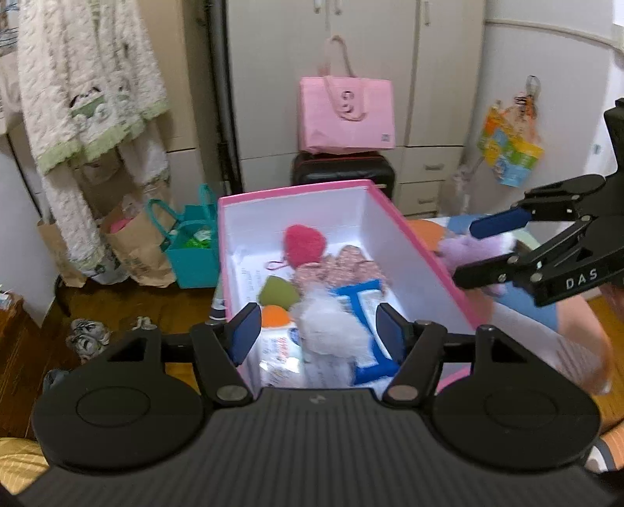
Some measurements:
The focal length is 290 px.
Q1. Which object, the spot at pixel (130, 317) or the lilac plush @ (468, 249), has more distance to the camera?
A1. the spot at pixel (130, 317)

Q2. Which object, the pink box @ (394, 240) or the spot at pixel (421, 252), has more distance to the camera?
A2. the pink box @ (394, 240)

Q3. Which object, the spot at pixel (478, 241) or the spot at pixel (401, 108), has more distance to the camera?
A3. the spot at pixel (401, 108)

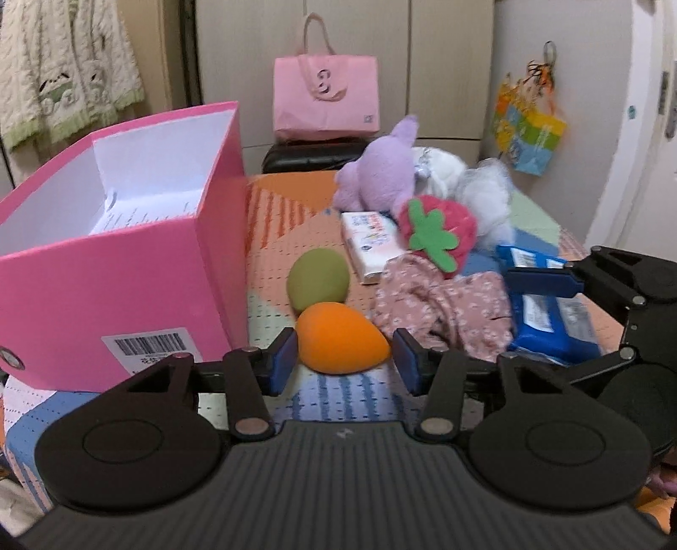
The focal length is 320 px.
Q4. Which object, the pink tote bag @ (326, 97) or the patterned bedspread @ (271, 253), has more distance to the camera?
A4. the pink tote bag

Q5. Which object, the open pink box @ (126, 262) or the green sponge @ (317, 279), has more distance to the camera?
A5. the green sponge

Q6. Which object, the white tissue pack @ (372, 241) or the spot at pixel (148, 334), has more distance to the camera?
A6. the white tissue pack @ (372, 241)

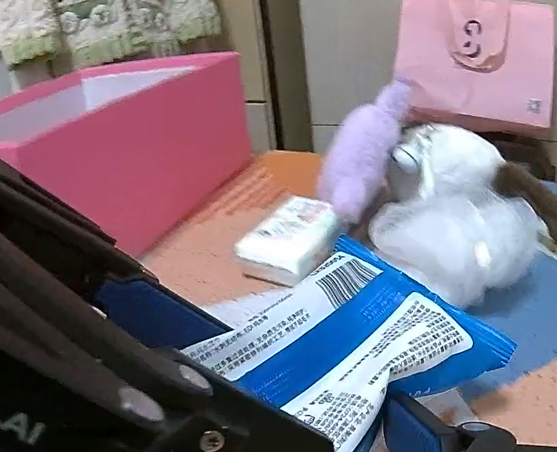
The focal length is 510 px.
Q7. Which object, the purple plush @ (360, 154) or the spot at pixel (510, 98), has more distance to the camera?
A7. the spot at pixel (510, 98)

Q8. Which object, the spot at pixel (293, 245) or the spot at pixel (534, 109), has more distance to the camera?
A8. the spot at pixel (534, 109)

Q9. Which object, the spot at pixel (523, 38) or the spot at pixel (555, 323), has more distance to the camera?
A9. the spot at pixel (523, 38)

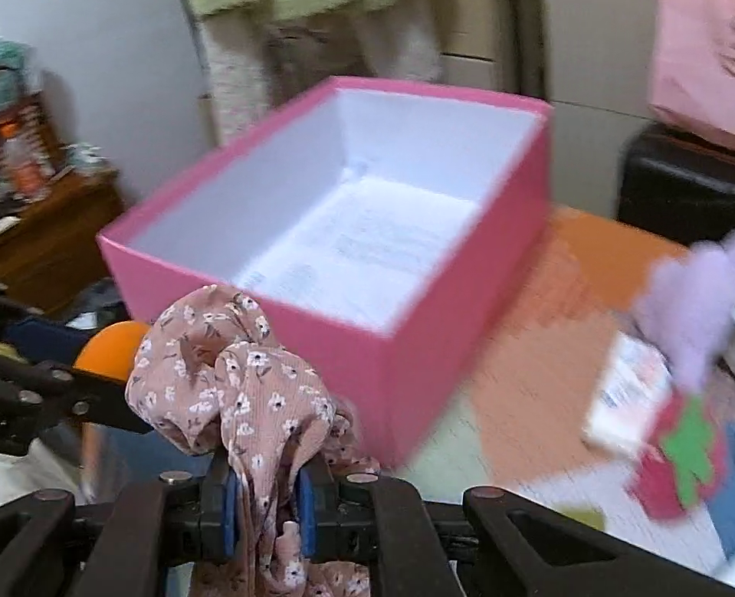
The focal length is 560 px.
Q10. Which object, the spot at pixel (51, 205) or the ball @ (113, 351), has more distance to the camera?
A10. the spot at pixel (51, 205)

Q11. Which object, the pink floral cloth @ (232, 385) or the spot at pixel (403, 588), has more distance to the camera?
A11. the pink floral cloth @ (232, 385)

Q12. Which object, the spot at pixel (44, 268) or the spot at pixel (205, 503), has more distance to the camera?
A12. the spot at pixel (44, 268)

